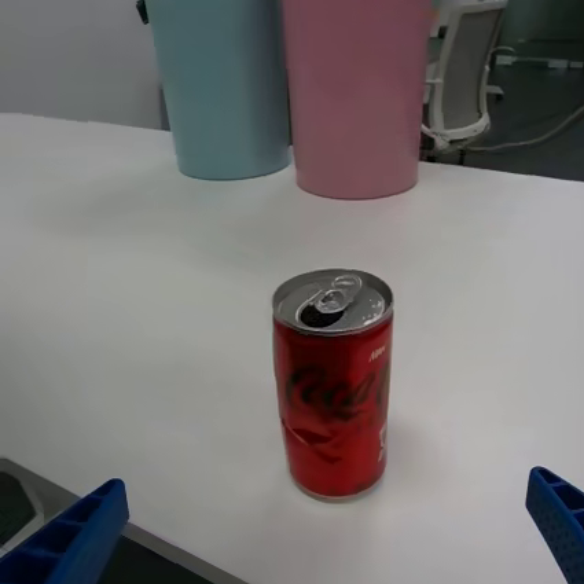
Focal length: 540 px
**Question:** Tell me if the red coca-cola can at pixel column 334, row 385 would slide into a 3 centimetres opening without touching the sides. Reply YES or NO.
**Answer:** NO

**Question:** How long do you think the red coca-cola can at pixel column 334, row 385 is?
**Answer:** 11.2 centimetres

